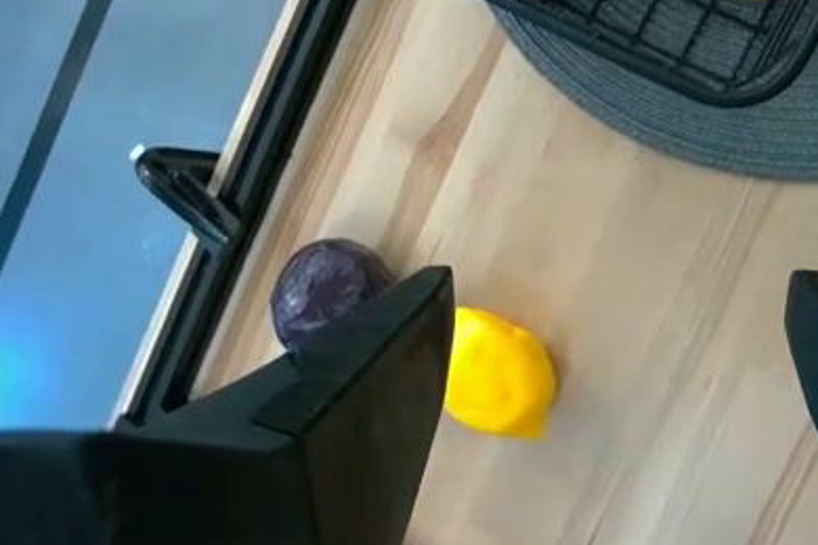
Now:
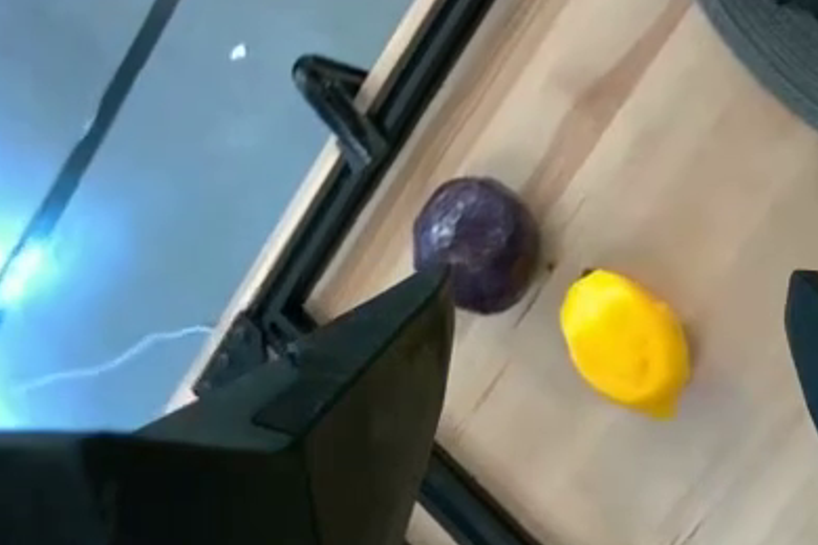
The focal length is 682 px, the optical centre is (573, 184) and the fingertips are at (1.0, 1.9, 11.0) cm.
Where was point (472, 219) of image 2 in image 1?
[322, 281]
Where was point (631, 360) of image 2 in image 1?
[491, 390]
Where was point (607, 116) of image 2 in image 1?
[446, 159]
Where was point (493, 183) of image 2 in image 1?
[345, 243]
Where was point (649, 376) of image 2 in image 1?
[511, 402]
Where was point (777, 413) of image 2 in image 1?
[641, 417]
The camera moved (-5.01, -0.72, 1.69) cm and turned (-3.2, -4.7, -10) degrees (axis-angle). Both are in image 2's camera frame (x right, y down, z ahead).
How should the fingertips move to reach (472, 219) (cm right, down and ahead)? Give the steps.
Match in image 1: (322, 281)
Lens distortion: small
Corrected for the turn = (322, 281) rotated by (3.2, 4.7, 10) degrees = (375, 202)
Disparity in x = 375 - 472 = -97 px
Pixels from centre = 375 - 573 = -198 px
Depth = (focal length · move right - pixels from centre · move ahead) / disparity = (682 · (-5.01) - (-198) · 1.69) / (-97) = (-3416.82 - (-334.62)) / (-97) = -3082.2 / (-97) = 31.8 cm
Right of the camera = (x - centre x) · depth / focal length = (472 - 573) · 31.8 / 682 = -4.7 cm
Down from the camera = (y - centre y) · depth / focal length = (219 - 184) · 31.8 / 682 = 1.6 cm
From the fingertips = (right, down, depth) - fingertips = (-4.7, 1.6, 31.8) - (1.0, 1.9, 11.0) = (-5.7, -0.3, 20.8) cm
Is that point where the fingertips would close? no
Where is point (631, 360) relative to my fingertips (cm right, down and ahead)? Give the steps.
Match in image 1: (491, 390)
Lens distortion: small
Corrected for the turn = (491, 390) rotated by (3.2, 4.7, 10) degrees = (517, 336)
Disparity in x = 517 - 631 = -114 px
Pixels from centre = 517 - 573 = -56 px
Depth = (focal length · move right - pixels from centre · move ahead) / disparity = (682 · (-5.01) - (-56) · 1.69) / (-114) = (-3416.82 - (-94.64)) / (-114) = -3322.18 / (-114) = 29.1 cm
Right of the camera = (x - centre x) · depth / focal length = (631 - 573) · 29.1 / 682 = 2.5 cm
Down from the camera = (y - centre y) · depth / focal length = (360 - 184) · 29.1 / 682 = 7.5 cm
From the fingertips = (right, down, depth) - fingertips = (2.5, 7.5, 29.1) - (1.0, 1.9, 11.0) = (1.5, 5.6, 18.1) cm
Is that point where the fingertips would close? no
